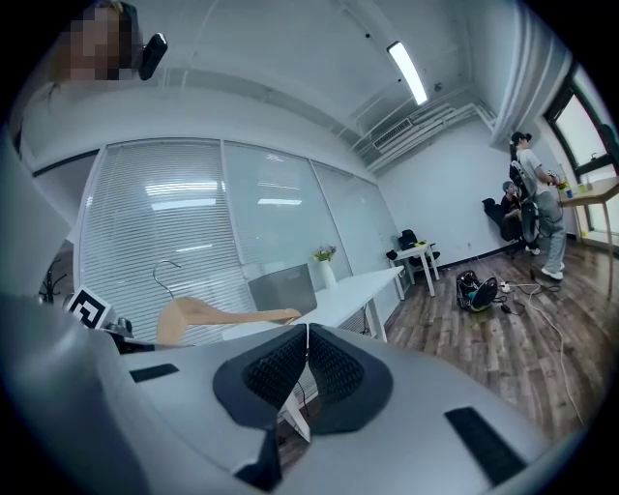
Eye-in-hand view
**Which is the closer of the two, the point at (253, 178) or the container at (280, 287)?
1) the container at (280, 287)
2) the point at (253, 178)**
1

